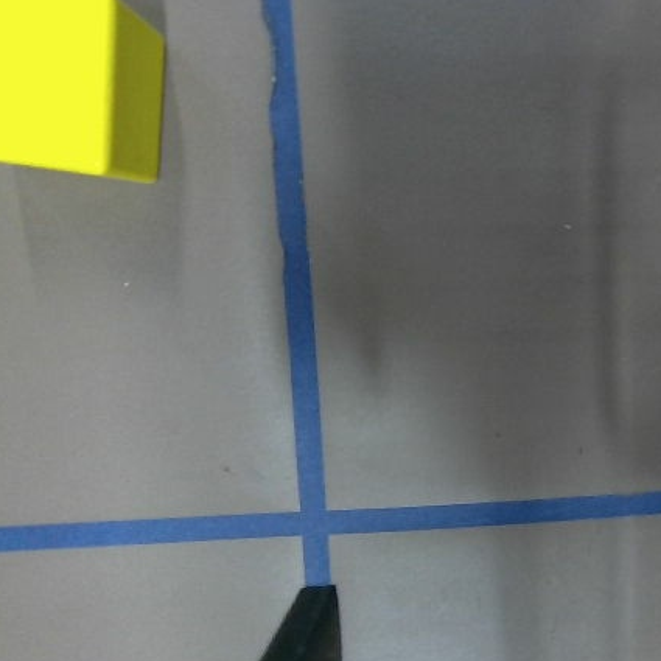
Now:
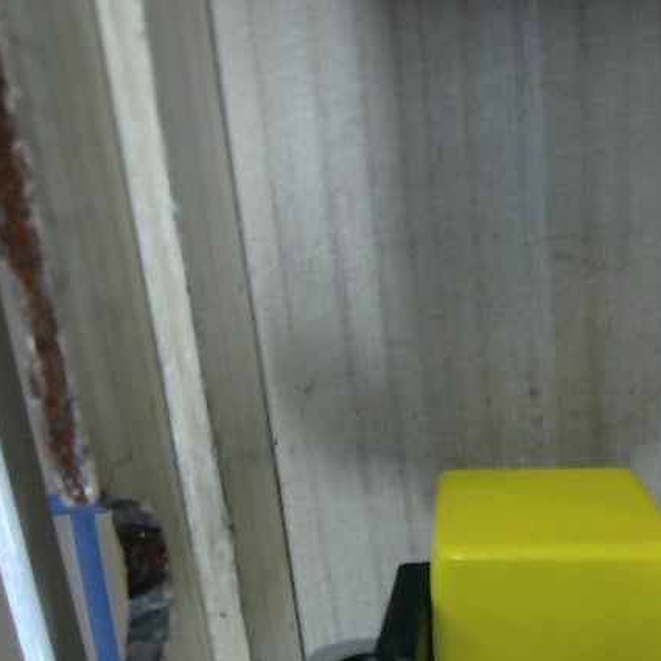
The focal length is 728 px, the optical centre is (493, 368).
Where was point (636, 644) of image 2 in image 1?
out of view
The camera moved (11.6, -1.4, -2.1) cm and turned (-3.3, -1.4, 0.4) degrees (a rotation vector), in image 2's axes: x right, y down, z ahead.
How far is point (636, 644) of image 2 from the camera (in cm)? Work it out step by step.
Same point in image 1: out of view, so can't triangulate
Estimated depth ≈ 13.9 cm
